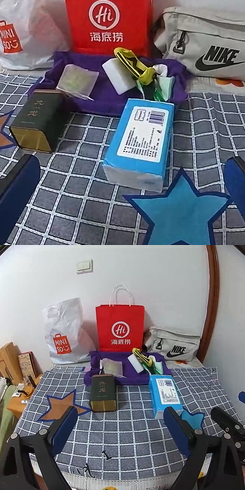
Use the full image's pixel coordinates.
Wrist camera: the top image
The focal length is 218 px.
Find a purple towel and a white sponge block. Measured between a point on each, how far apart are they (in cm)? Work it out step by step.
Purple towel: pixel (100, 94), depth ≈ 51.6 cm
White sponge block: pixel (119, 75), depth ≈ 48.2 cm
Gap across the image ≈ 6.5 cm
Depth gap = 51.6 - 48.2 = 3.4 cm
Total distance = sqrt(gap across the image^2 + depth gap^2) = sqrt(6.5^2 + 3.4^2) = 7.3 cm
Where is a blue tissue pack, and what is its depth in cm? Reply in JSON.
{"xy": [140, 142], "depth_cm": 32.8}
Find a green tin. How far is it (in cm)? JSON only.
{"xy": [38, 124], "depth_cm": 35.3}
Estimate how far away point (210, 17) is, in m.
0.514
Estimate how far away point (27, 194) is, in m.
0.090
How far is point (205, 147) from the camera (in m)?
0.376
